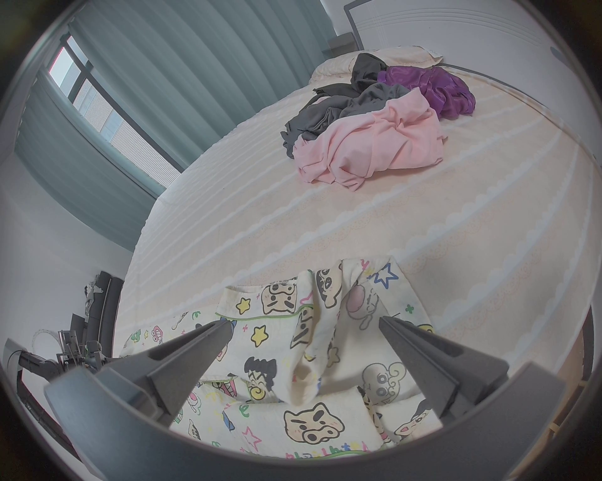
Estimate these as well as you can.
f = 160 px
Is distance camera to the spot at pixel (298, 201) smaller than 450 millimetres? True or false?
True

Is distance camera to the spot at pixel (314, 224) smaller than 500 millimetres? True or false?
True

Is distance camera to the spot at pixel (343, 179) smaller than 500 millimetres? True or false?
True

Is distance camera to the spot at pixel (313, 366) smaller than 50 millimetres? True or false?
False

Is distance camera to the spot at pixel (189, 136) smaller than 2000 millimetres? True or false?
True

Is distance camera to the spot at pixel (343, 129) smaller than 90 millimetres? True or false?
False

